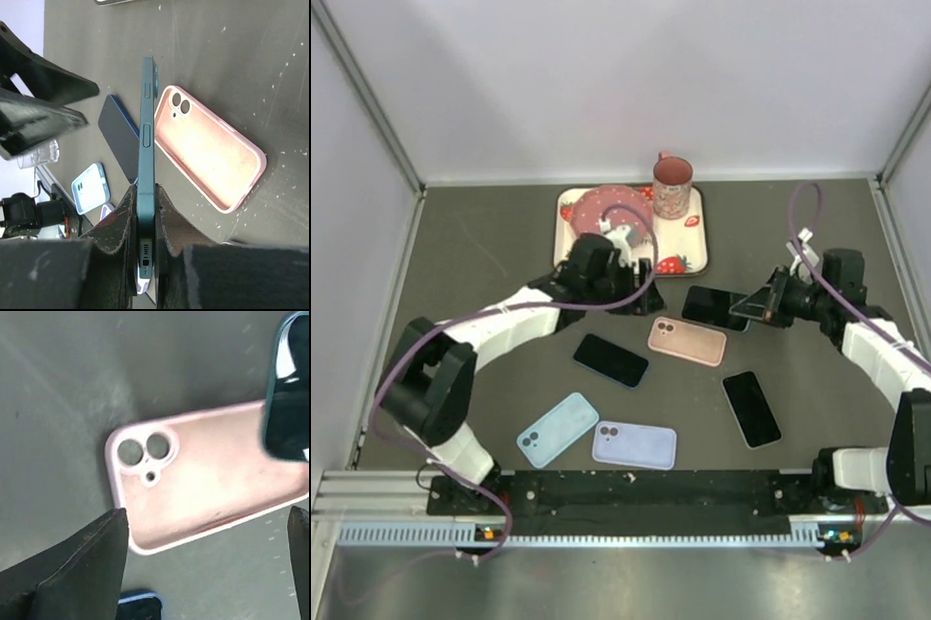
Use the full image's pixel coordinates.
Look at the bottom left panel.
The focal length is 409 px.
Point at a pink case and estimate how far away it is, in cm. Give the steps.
Pixel: (209, 476)
Edges: (192, 413), (230, 527)
Size in the image = sqrt((230 - 192)^2 + (527 - 413)^2) = 120 px
Actual size: about 8.2 cm
Depth = focal length * actual size / size in the image = 409 * 8.2 / 120 = 27.9 cm
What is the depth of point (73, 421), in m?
0.221
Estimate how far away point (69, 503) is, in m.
0.223
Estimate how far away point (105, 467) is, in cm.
23.3
